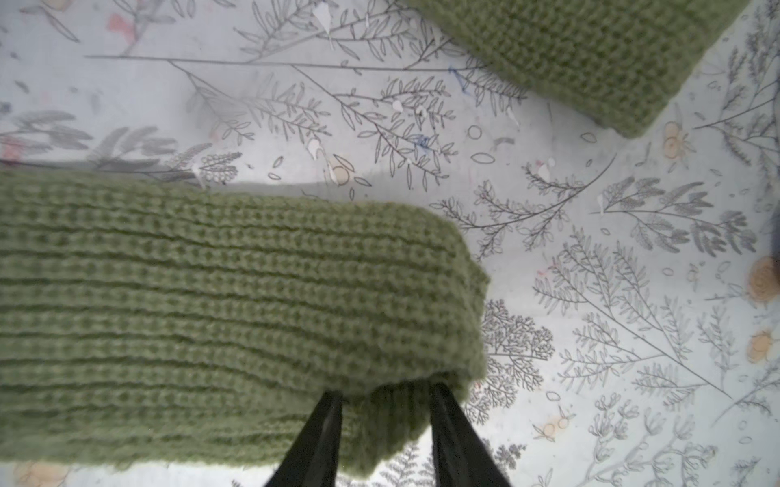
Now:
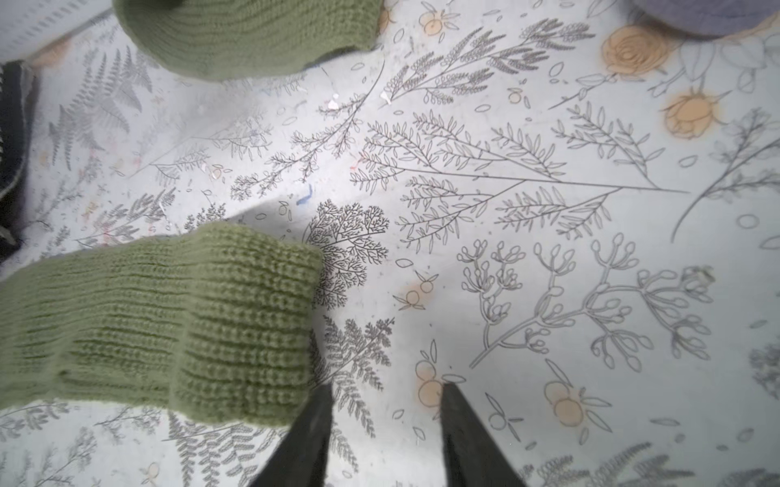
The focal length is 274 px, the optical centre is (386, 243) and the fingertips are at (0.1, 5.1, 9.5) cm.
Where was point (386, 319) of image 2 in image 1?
[519, 445]
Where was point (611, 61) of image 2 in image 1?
[751, 281]
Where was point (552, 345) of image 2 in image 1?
[625, 483]
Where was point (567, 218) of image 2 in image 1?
[673, 395]
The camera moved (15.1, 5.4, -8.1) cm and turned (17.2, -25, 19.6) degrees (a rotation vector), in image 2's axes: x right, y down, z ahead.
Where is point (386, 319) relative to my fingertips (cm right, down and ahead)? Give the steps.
Match in image 1: (519, 445)
Lens distortion: small
With the camera's turn undone = (519, 445) rotated by (-17.2, 25, -19.6) degrees = (1061, 680)
Disparity in x = 1061 − 386 = 675 px
Pixels from centre = 1061 − 386 = 675 px
Depth = (focal length × move right − pixels from centre × move ahead) / disparity = (274 × 15.1 − 675 × (-8.1)) / 675 = (4137.4 − (-5467.5)) / 675 = 9604.9 / 675 = 14.2 cm
Right of the camera ≈ 0.0 cm
Down from the camera ≈ 3.7 cm
Offset = (right, down, depth) − fingertips = (0.0, 3.7, 14.2) − (0.1, 5.1, 9.5) = (-0.1, -1.4, 4.7) cm
Between the fingers? no
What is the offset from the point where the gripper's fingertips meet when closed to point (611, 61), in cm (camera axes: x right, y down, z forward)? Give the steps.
Match in image 1: (751, 281)
Lens distortion: small
With the camera's turn undone = (751, 281) rotated by (-17.2, 25, -19.6) degrees = (1705, 99)
Disparity in x = 1705 − 611 = 1094 px
Pixels from centre = 1705 − 386 = 1319 px
Depth = (focal length × move right − pixels from centre × move ahead) / disparity = (274 × 15.1 − 1319 × (-8.1)) / 1094 = (4137.4 − (-10683.9)) / 1094 = 14821.3 / 1094 = 13.5 cm
Right of the camera ≈ 11.1 cm
Down from the camera ≈ -8.4 cm
Offset = (right, down, depth) − fingertips = (11.1, -8.4, 13.5) − (0.1, 5.1, 9.5) = (11.0, -13.5, 4.0) cm
Between the fingers? no
